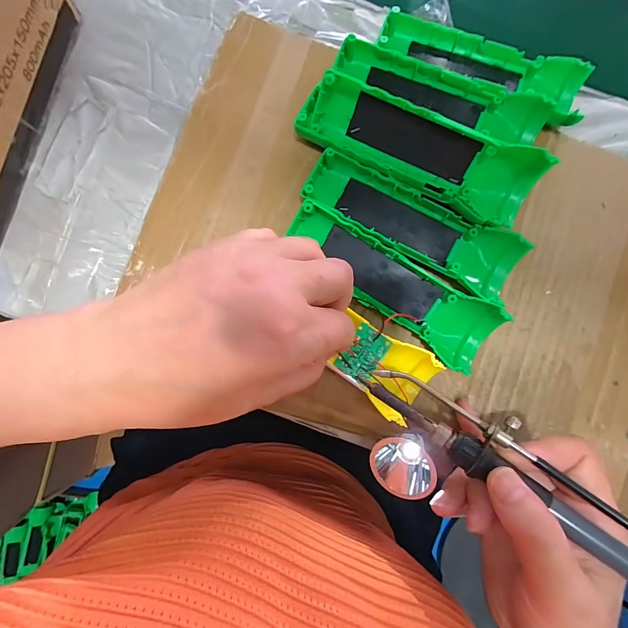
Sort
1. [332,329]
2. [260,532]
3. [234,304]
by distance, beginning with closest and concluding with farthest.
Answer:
[234,304] < [332,329] < [260,532]

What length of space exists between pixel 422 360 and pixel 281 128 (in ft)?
0.677

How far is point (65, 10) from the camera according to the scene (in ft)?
0.847

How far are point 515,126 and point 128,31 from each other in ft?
1.024

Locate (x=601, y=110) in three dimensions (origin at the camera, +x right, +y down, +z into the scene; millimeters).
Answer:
(239, -169, 295)

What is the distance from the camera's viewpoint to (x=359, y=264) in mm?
260

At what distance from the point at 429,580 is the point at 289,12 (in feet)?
1.392

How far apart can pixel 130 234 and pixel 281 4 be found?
0.725ft

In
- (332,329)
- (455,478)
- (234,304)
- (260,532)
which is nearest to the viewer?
(234,304)

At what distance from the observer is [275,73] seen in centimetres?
27.9

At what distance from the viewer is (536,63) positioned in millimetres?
277

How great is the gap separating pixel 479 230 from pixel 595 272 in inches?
4.37

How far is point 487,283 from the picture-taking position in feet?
0.873

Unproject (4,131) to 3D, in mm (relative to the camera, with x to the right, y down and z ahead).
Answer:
(-205, -121, 236)

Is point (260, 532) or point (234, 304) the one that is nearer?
point (234, 304)

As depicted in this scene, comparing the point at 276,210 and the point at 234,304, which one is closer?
the point at 234,304

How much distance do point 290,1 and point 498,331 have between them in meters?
0.310

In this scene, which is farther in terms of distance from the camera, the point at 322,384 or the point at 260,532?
the point at 322,384

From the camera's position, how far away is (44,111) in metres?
0.269

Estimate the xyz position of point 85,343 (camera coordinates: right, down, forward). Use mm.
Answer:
(-97, 13, 151)

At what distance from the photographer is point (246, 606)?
16.7 cm

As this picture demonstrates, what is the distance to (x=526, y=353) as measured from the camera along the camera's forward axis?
0.271 meters

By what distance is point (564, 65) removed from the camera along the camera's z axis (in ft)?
0.908
